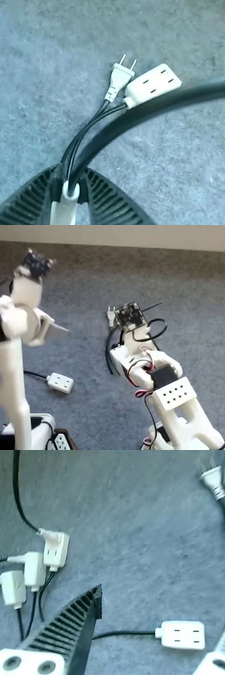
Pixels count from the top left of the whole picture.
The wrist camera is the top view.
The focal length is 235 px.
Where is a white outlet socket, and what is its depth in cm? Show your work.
Location: (152, 84)
Edge pixels: (124, 95), (174, 73)
Span in pixels = √((174 - 124)² + (95 - 73)²) = 55 px
True span ≈ 5.2 cm
Depth = focal length × true span / span in pixels = 235 × 5.2 / 55 = 22.2 cm
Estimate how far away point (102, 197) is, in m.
0.102
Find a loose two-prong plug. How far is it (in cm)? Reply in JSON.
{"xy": [122, 75], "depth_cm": 24.2}
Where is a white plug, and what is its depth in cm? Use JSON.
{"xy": [63, 207], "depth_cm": 12.0}
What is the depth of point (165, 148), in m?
0.231
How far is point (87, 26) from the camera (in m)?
0.271
